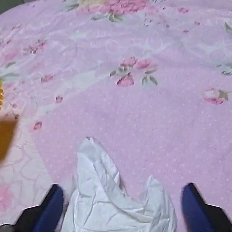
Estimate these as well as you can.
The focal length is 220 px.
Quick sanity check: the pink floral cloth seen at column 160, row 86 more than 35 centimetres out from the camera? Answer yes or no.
no
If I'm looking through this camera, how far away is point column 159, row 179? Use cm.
The camera is 13.1 centimetres from point column 159, row 179.
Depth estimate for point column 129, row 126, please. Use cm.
16.4 centimetres, roughly.
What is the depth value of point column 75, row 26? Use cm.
Close to 30.7 centimetres.
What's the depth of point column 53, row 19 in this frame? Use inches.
That's 13.6 inches.
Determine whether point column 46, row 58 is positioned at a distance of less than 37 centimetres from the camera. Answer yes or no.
yes
